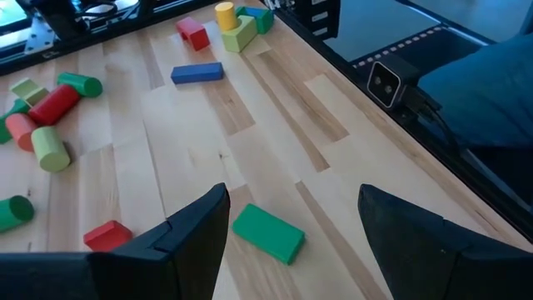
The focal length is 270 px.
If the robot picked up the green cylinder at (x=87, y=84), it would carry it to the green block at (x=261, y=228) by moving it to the right in the frame.
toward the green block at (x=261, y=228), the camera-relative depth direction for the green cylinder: closer
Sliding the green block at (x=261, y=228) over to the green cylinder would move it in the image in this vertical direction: up.
